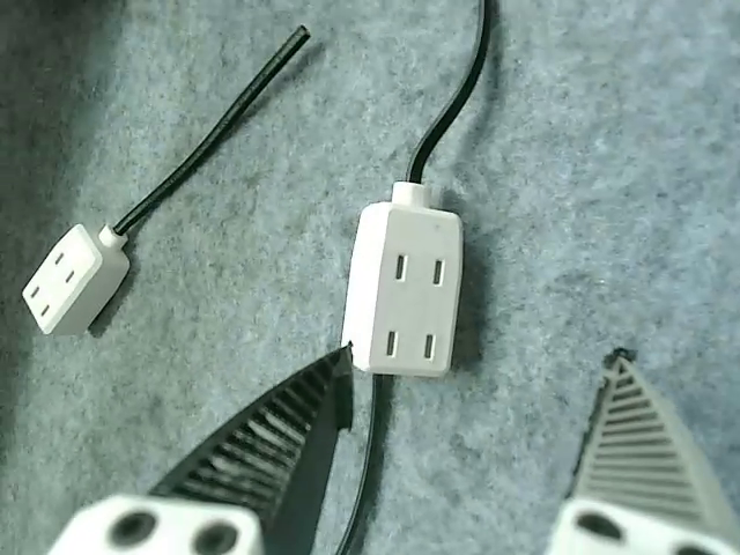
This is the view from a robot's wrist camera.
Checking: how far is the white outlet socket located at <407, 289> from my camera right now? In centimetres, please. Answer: roughly 14.8 cm
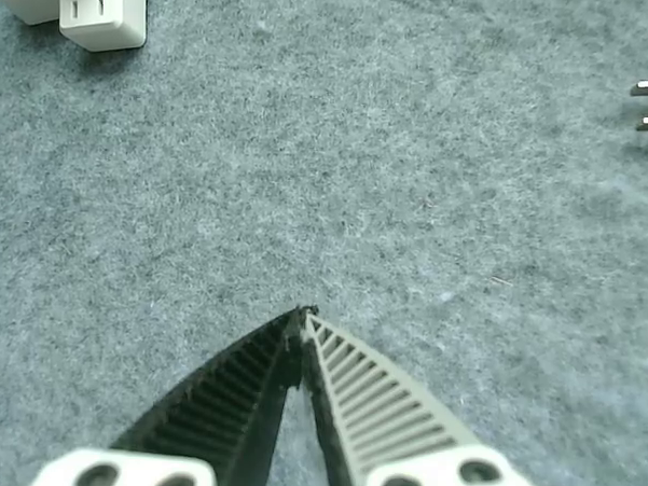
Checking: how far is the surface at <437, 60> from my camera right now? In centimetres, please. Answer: roughly 17.9 cm
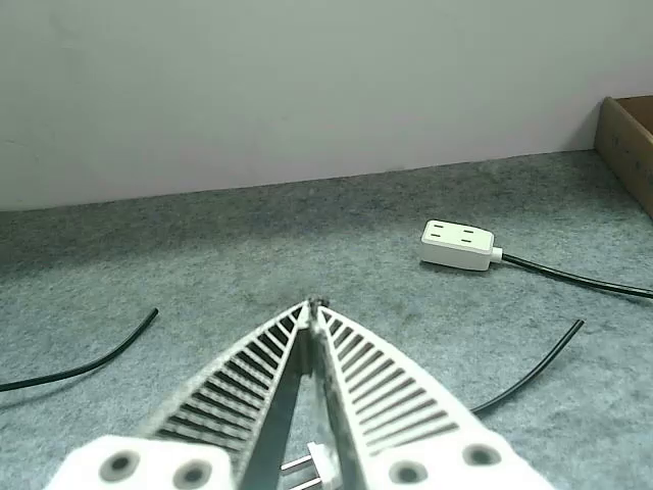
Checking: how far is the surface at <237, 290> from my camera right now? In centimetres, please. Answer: roughly 34.6 cm
